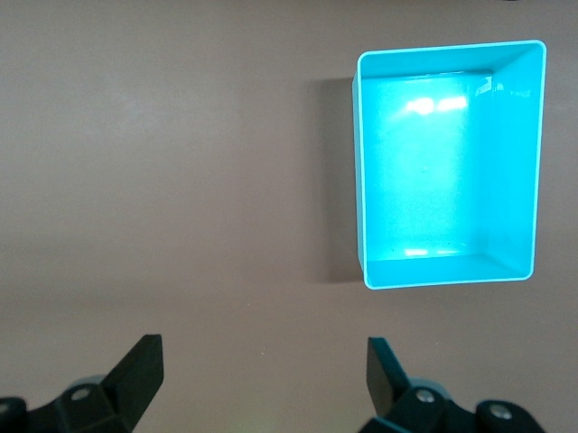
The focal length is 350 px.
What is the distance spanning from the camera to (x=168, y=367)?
2.087ft

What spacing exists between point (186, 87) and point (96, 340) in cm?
47.4

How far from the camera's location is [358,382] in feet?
2.100

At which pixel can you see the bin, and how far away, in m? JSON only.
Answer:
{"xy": [361, 172], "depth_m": 0.509}

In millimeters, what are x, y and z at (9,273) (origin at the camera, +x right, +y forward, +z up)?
(-493, 605, -98)

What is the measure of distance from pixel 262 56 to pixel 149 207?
306 millimetres

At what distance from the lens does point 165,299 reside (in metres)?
0.613

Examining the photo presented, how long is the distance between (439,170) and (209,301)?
0.450 meters

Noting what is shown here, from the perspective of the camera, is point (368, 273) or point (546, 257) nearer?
point (368, 273)

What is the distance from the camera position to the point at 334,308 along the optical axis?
61.5 centimetres

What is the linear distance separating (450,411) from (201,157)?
20.84 inches

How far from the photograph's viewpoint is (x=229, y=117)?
558 millimetres

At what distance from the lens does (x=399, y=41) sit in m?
0.537

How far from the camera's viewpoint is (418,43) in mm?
538

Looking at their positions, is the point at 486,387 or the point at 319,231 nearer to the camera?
the point at 319,231

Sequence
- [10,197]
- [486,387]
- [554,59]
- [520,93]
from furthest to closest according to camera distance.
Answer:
[486,387] → [10,197] → [554,59] → [520,93]

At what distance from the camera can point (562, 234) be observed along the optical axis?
1.934ft

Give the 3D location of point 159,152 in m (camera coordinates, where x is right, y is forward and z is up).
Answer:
(-0.215, 0.568, 0.106)
